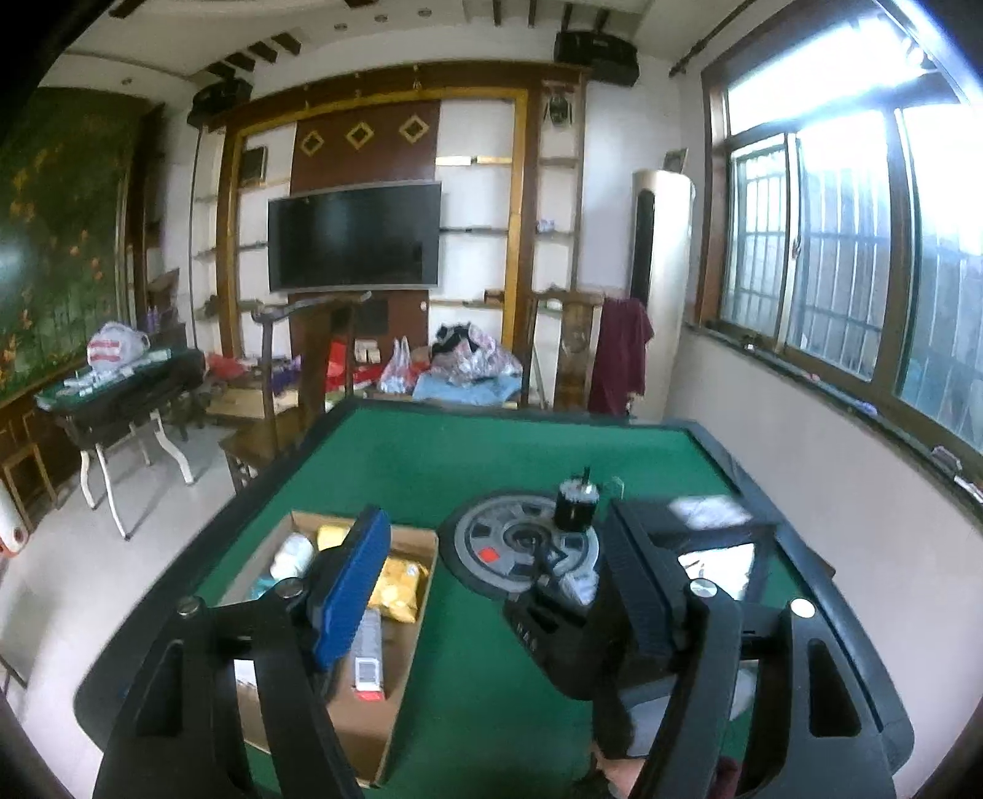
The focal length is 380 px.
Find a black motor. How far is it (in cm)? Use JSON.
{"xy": [576, 504], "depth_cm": 45.7}
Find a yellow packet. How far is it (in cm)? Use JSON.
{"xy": [400, 584], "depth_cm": 33.6}
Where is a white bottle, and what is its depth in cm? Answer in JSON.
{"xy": [293, 554], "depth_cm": 34.5}
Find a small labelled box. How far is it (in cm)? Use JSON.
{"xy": [369, 652], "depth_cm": 25.5}
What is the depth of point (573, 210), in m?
1.940
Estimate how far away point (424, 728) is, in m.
0.221
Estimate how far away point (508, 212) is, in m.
2.014
